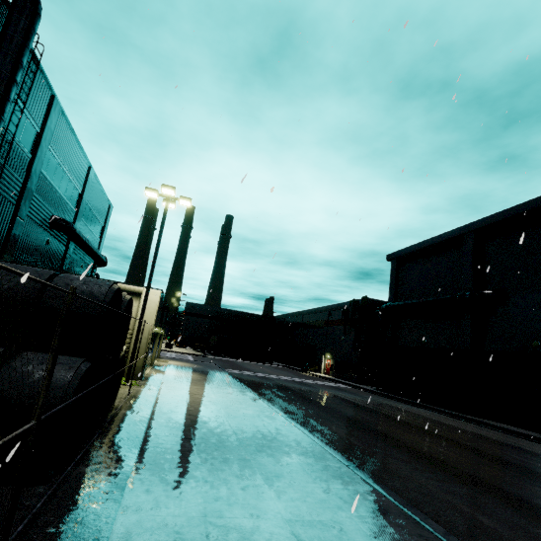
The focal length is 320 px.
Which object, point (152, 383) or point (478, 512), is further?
point (152, 383)

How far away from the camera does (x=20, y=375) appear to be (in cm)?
532

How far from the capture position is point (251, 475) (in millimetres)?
6280

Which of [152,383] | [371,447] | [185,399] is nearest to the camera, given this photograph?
[371,447]

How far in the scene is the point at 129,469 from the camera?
619 cm

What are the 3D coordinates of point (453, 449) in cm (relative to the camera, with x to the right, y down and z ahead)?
(738, 728, 1264)

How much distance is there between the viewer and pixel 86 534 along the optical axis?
3949 millimetres

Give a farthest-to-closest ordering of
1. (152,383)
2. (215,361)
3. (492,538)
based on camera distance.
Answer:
(215,361), (152,383), (492,538)

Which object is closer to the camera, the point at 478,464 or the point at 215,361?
the point at 478,464

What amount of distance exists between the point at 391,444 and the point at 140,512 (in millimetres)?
10366

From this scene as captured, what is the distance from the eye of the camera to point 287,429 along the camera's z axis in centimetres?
1049

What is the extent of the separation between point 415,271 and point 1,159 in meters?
34.8

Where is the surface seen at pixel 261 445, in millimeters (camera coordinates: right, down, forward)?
(-264, 4760, 8320)

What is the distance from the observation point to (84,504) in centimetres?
457

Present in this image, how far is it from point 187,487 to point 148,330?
13055 mm

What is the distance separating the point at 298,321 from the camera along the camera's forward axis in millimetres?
63342

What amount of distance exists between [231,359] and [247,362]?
11.0 ft

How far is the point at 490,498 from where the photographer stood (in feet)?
25.9

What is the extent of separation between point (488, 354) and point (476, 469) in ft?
56.8

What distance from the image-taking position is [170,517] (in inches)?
171

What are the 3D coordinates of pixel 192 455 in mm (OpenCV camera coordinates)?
(-1763, 4159, 6834)

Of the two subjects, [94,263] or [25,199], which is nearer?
[25,199]

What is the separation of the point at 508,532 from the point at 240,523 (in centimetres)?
565
